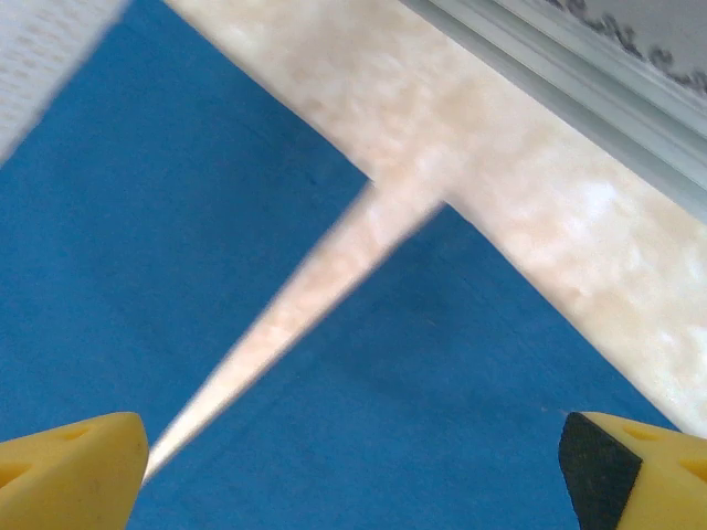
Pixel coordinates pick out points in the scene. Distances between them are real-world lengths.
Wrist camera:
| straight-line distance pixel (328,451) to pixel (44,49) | 31.0 centimetres. |
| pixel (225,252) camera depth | 26.5 centimetres. |
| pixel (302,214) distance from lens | 25.5 centimetres. |
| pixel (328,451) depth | 23.7 centimetres. |
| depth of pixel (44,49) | 28.0 centimetres. |
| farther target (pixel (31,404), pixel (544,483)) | Pixel (31,404). |
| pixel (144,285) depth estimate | 27.7 centimetres. |
